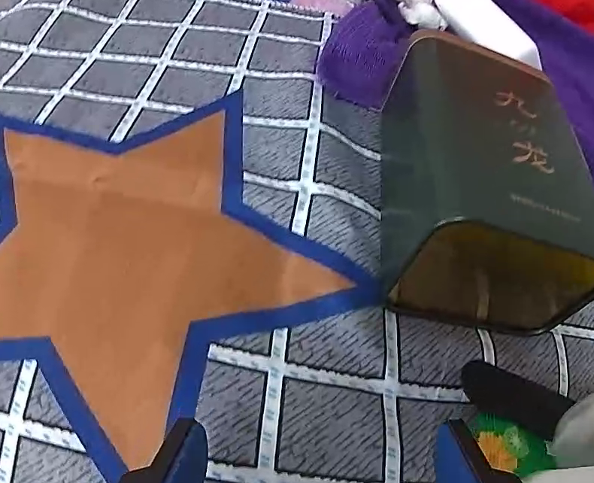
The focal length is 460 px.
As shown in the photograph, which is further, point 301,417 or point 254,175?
point 254,175

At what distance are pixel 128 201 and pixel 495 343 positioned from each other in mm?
162

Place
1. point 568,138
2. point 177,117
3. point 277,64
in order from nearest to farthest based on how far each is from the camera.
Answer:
point 568,138 < point 177,117 < point 277,64

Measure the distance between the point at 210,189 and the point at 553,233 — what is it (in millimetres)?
132

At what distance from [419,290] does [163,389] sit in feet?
0.317

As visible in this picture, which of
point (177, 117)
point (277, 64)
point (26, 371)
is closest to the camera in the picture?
point (26, 371)

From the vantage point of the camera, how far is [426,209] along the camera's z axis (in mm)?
143

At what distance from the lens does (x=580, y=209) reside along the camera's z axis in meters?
0.144

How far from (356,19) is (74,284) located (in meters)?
0.184

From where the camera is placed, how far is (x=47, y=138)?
0.613 ft

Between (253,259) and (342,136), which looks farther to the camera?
(342,136)

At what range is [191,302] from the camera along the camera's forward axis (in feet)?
0.526

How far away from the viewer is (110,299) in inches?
6.07

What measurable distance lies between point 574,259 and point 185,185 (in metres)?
0.151

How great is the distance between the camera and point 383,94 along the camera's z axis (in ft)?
0.767

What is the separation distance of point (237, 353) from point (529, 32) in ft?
1.284

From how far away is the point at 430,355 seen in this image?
16.9 centimetres

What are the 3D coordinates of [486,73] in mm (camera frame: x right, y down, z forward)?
(80, -76, 181)

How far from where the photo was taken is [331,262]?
0.595ft

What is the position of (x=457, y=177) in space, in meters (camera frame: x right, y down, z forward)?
(0.050, -0.021, 0.139)

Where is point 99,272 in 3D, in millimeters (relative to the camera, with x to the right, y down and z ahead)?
(-72, 10, 159)

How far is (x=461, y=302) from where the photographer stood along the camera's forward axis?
16.9 centimetres

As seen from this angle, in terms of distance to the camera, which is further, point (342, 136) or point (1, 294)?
point (342, 136)
